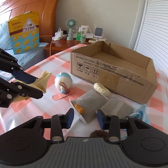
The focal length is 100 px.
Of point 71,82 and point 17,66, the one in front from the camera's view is point 17,66.
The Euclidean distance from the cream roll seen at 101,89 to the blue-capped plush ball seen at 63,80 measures 9.2 cm.
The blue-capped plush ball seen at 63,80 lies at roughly 22.2 cm from the camera.
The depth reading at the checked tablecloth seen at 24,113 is 18.1 cm.
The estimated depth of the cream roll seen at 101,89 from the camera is 22.6 cm.
